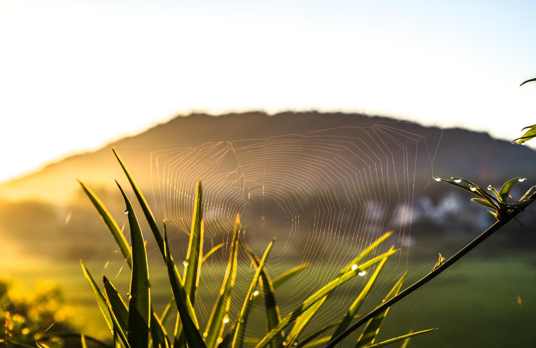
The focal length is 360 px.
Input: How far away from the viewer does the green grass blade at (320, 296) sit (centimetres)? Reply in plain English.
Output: Along the camera's viewing axis, the green grass blade at (320, 296) is 34.2 centimetres out.
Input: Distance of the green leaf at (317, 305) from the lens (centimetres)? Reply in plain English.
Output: Along the camera's viewing axis, the green leaf at (317, 305) is 36.9 centimetres out.
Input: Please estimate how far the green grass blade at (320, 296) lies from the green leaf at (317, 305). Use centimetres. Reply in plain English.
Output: The distance separating the green grass blade at (320, 296) and the green leaf at (317, 305) is roughly 3.3 centimetres.
